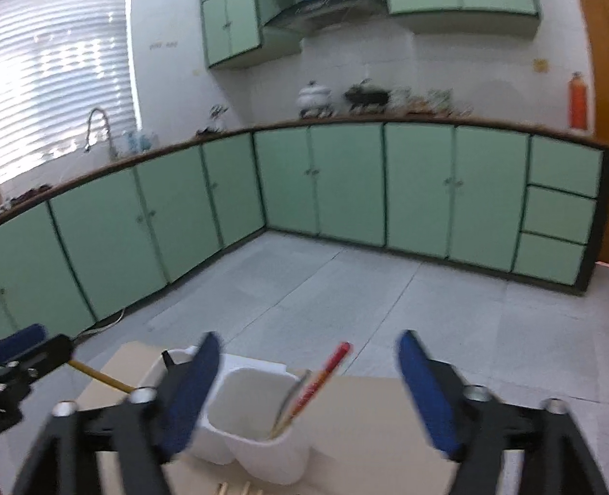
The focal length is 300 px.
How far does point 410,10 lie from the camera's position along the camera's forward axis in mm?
1077

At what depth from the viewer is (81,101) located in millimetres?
1360

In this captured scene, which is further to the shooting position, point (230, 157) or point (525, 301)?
point (230, 157)

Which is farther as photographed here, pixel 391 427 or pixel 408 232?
pixel 408 232

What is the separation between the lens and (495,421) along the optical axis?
6.2cm

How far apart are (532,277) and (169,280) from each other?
6.528 ft

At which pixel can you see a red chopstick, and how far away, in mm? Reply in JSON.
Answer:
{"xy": [320, 384], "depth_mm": 157}

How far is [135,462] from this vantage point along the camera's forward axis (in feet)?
0.17

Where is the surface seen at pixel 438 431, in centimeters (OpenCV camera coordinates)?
(4.3, 5.9, 7.5)

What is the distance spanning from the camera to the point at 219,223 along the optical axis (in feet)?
6.11

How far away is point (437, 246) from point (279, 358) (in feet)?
3.29

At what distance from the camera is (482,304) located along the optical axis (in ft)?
3.86

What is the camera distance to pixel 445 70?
148.8 cm

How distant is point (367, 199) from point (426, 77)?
945 millimetres

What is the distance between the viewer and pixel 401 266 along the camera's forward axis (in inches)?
61.81

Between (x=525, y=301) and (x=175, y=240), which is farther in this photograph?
(x=175, y=240)

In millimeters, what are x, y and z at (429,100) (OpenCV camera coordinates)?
(625, -743, 1271)

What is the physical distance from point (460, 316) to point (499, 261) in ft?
1.39
